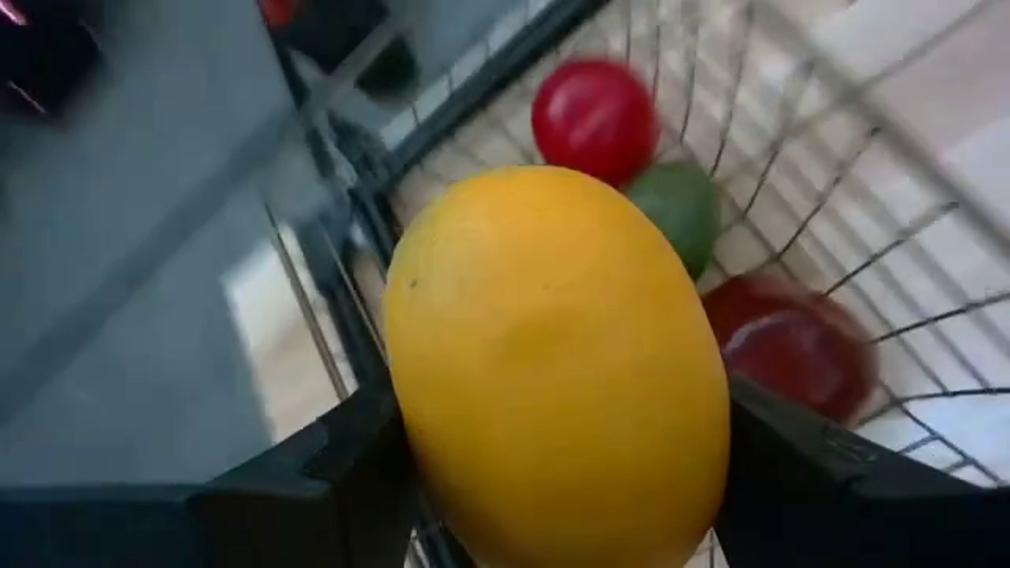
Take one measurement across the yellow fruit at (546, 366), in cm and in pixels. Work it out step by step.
True size ≈ 5.3 cm
Edge pixels: (389, 366), (723, 366)
Apparent size = 723 − 389 = 334 px
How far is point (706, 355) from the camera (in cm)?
7.7
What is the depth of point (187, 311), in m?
1.805
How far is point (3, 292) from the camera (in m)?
2.582
